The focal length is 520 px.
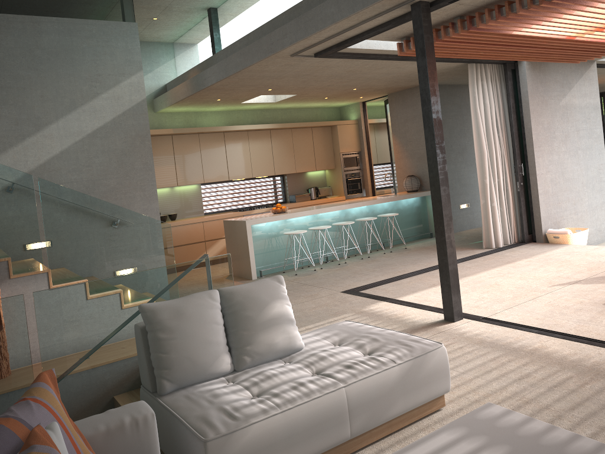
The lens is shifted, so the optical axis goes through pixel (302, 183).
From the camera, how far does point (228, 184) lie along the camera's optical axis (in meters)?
10.8

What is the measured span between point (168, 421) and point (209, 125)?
8232 mm

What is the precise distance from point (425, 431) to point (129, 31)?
612 centimetres

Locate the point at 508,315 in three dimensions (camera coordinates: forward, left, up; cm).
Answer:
(486, -192, -124)

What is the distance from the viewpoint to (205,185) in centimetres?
1051

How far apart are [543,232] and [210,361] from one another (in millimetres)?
6931

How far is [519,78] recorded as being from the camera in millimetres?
8377

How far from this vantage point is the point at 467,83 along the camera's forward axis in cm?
1054

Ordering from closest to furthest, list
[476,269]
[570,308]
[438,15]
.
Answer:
[570,308]
[438,15]
[476,269]

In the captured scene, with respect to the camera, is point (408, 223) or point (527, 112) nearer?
point (527, 112)

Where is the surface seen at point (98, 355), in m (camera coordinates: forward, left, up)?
(3.36, 1.31, -1.11)

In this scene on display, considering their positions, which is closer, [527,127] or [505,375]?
[505,375]

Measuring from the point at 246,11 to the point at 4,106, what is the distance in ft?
11.3

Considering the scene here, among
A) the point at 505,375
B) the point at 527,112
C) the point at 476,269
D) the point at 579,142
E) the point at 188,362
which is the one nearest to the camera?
the point at 188,362

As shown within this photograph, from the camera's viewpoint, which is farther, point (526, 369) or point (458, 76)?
point (458, 76)

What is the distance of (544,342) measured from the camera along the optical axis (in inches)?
160

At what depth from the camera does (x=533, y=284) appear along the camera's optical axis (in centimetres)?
590

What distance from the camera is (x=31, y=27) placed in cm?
635

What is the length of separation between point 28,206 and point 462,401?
4.24 metres

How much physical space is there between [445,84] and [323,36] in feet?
18.0

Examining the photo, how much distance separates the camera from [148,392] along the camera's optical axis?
2.96 meters

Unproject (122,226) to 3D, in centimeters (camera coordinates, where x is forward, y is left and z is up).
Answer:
(555, 191, -46)

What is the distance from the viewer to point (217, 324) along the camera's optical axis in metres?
3.08
